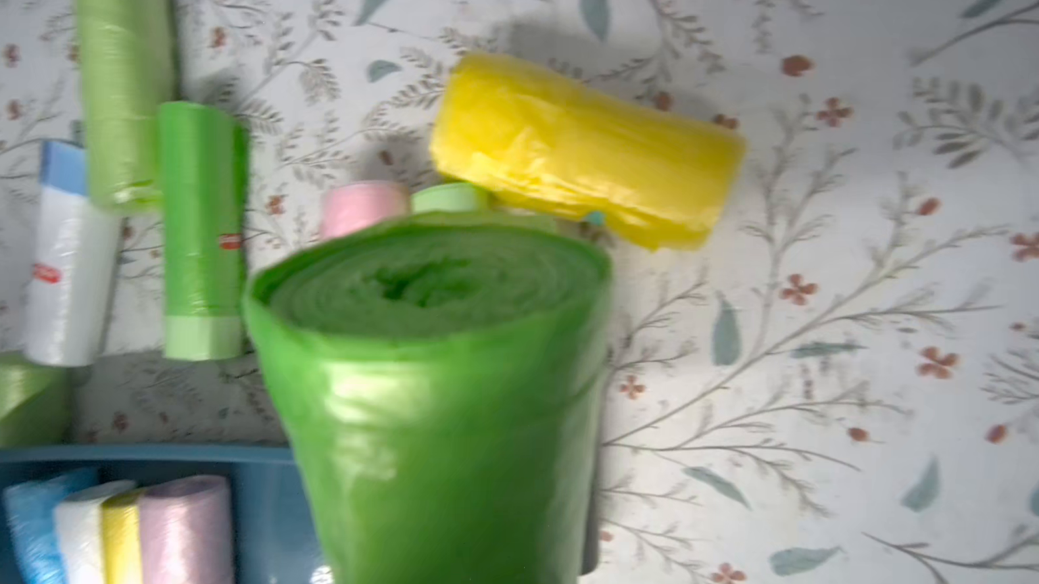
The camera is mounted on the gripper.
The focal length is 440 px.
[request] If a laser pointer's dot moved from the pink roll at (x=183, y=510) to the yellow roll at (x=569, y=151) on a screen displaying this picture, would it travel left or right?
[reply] Right
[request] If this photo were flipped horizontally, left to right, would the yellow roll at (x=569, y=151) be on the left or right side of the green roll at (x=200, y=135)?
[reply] Left
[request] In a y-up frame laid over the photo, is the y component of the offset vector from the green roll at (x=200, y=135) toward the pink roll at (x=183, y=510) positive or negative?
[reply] Negative
